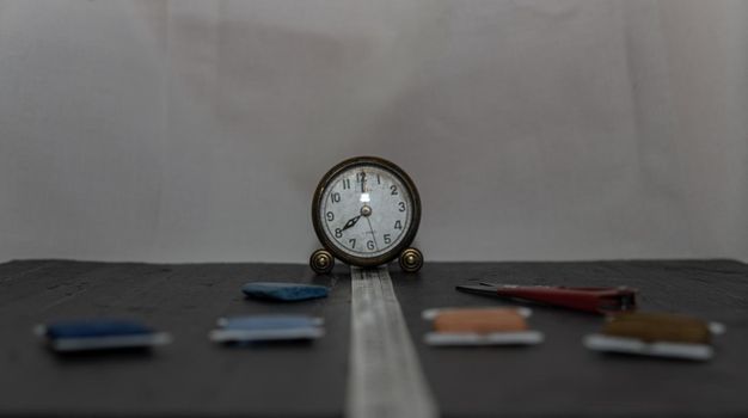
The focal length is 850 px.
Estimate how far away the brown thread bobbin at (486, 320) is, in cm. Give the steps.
Edges: (432, 321), (526, 320)
Physical size parallel to the image plane ≈ 3.1 cm
Apparent size = sqrt((526 - 432)^2 + (321 - 320)^2) = 94 px
Depth = focal length * physical size / apparent size = 850 * 3.1 / 94 = 28.0 cm
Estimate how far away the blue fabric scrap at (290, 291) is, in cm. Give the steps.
Edges: (241, 290), (328, 294)
Physical size parallel to the image plane ≈ 3.8 cm
Apparent size = sqrt((328 - 241)^2 + (294 - 290)^2) = 87 px
Depth = focal length * physical size / apparent size = 850 * 3.8 / 87 = 37.1 cm
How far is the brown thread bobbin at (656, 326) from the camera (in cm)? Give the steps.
Edges: (599, 330), (712, 334)
Physical size parallel to the image plane ≈ 3.5 cm
Apparent size = sqrt((712 - 599)^2 + (334 - 330)^2) = 113 px
Depth = focal length * physical size / apparent size = 850 * 3.5 / 113 = 26.3 cm
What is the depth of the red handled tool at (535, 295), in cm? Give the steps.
Edges: (456, 289), (636, 293)
Physical size parallel to the image plane ≈ 7.1 cm
Apparent size = sqrt((636 - 456)^2 + (293 - 289)^2) = 180 px
Depth = focal length * physical size / apparent size = 850 * 7.1 / 180 = 33.5 cm
